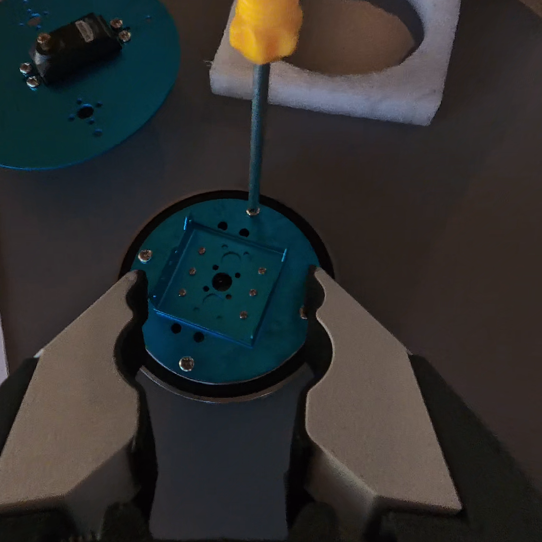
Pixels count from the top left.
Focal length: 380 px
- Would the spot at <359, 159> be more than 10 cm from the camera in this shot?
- Yep.
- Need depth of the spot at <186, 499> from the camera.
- 14.0 cm.
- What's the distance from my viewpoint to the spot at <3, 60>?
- 18.7 cm.
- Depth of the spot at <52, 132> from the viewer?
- 17.0 cm.
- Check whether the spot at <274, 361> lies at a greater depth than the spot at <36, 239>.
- Nope.
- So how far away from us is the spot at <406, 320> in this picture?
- 17.2 cm.
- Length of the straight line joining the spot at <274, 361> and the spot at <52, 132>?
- 14.3 cm.
